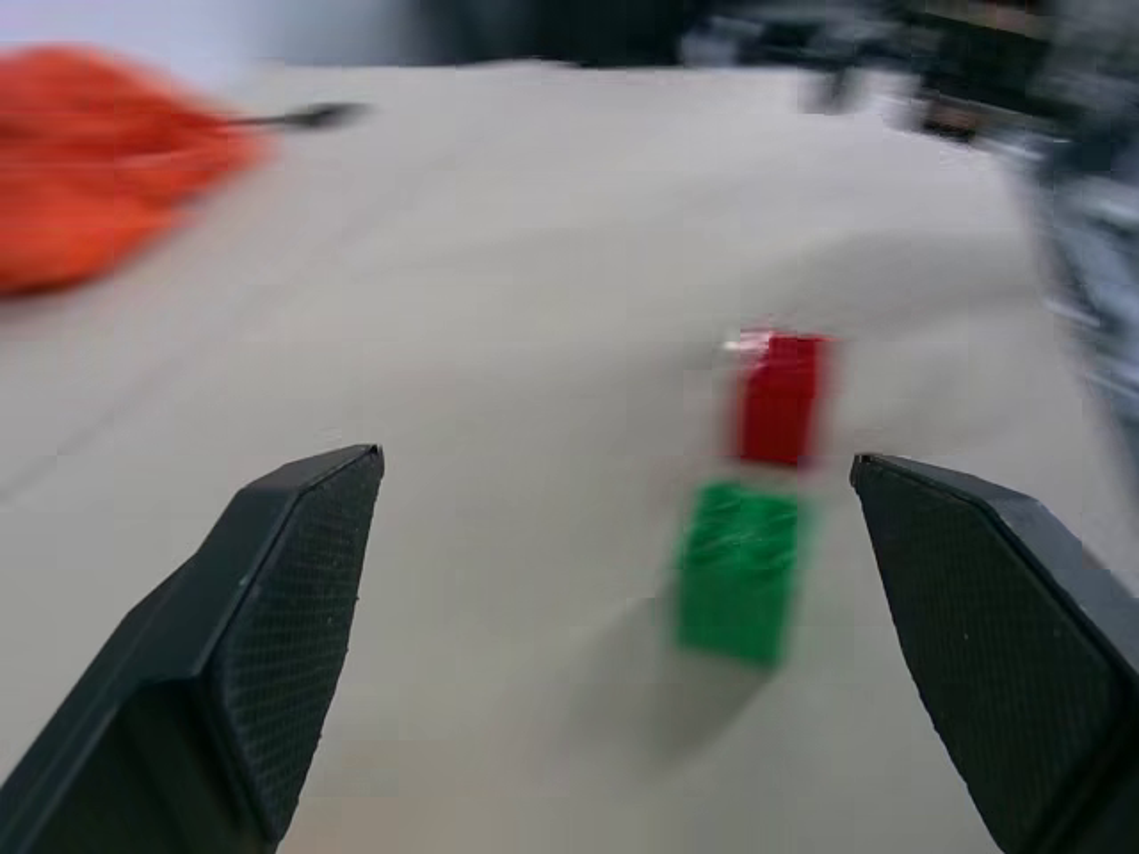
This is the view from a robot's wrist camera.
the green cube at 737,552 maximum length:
47 mm
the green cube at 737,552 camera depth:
182 mm
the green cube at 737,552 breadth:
29 mm
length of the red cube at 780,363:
48 mm
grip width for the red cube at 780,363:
25 mm
